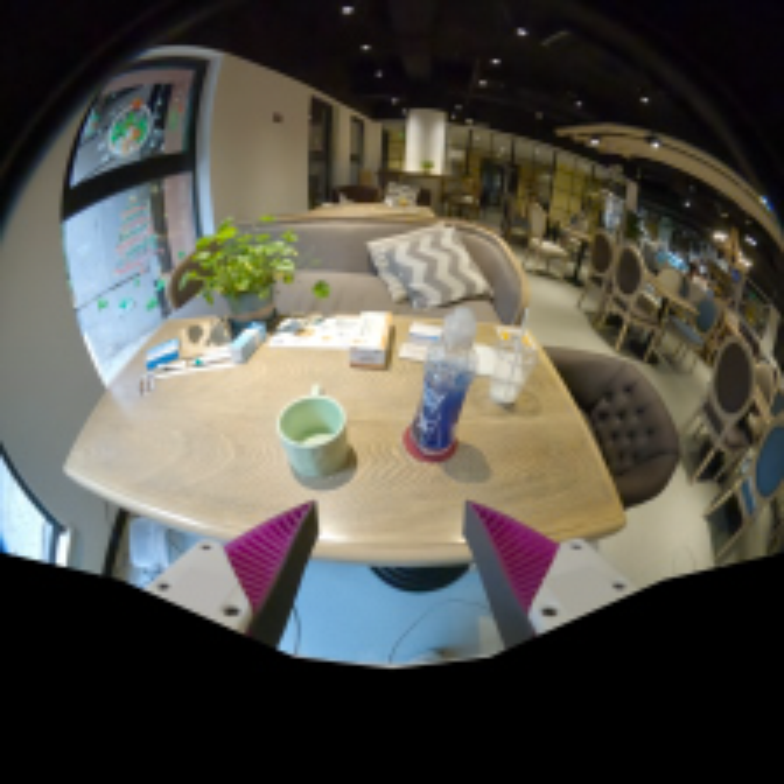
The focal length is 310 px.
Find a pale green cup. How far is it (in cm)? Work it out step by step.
Location: (313, 432)
Edges: (298, 400), (334, 472)
Apparent size = √((334 − 298)² + (472 − 400)²) = 80 px
Actual size ≈ 12.2 cm
Distance from the camera = focal length × actual size ÷ apparent size = 310 × 12.2 ÷ 80 = 47.3 cm
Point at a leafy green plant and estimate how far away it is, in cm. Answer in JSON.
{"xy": [232, 264], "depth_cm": 60.8}
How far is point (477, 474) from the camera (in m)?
0.458
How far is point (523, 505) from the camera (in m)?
0.413
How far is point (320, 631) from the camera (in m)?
0.770
